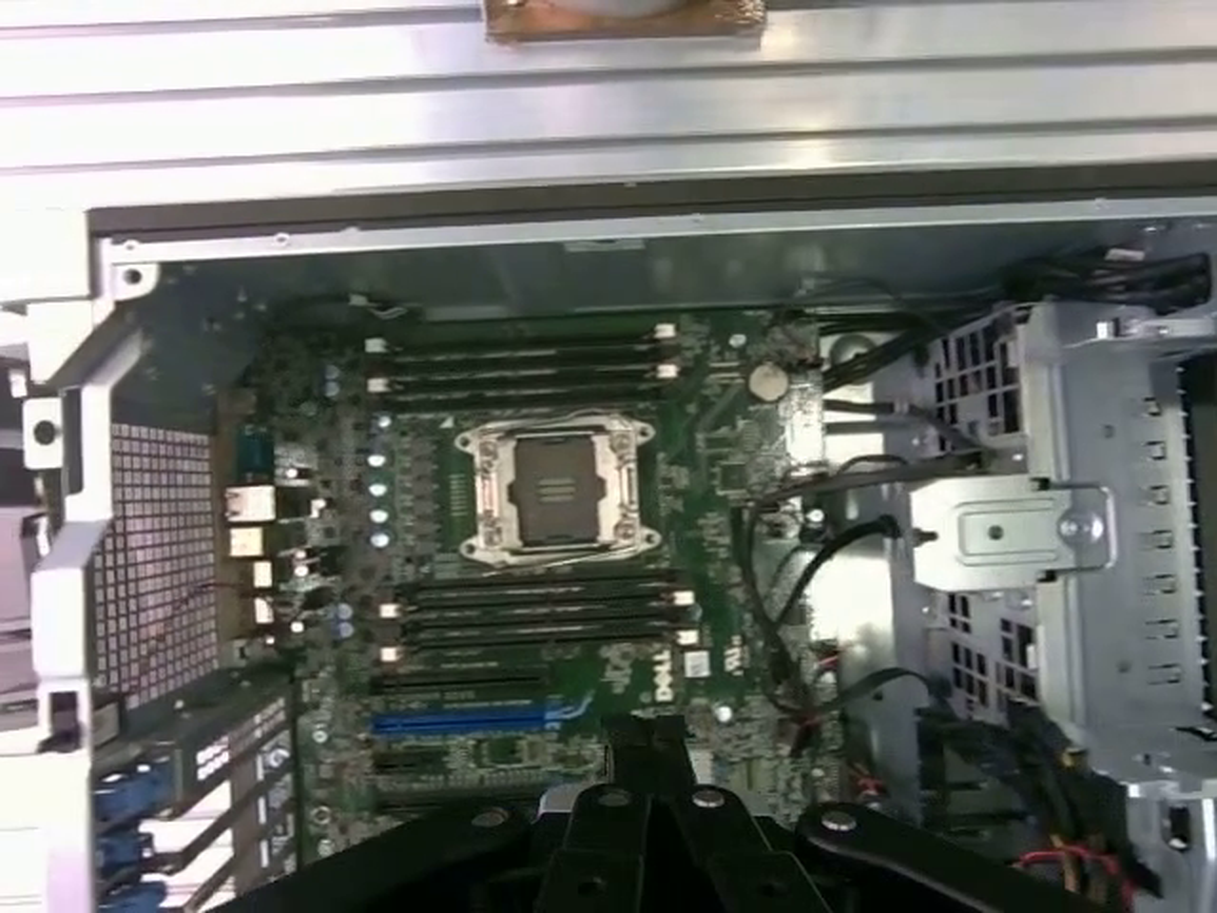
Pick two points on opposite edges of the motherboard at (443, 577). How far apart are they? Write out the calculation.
Real size ~ 25.1 cm
Endpoints: (244, 588), (736, 563)
Size in the image = sqrt((736 - 244)**2 + (588 - 563)**2) = 493 px
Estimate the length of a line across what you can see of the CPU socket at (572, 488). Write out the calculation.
Real size ~ 8.4 cm
Endpoints: (477, 493), (638, 485)
Size in the image = sqrt((638 - 477)**2 + (493 - 485)**2) = 161 px
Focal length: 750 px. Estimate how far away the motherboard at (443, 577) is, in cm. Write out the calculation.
Depth = focal length * real size / size in the image = 750 * 25.1 / 493 = 38.2 cm
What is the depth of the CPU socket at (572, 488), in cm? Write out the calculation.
Depth = focal length * real size / size in the image = 750 * 8.4 / 161 = 39.1 cm
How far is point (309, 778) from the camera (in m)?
0.387
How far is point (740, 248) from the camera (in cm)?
27.3
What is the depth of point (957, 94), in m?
0.424
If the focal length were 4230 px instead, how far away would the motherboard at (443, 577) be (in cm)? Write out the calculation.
Depth = focal length * real size / size in the image = 4230 * 25.1 / 493 = 215.4 cm
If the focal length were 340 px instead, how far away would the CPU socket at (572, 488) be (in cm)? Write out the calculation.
Depth = focal length * real size / size in the image = 340 * 8.4 / 161 = 17.7 cm
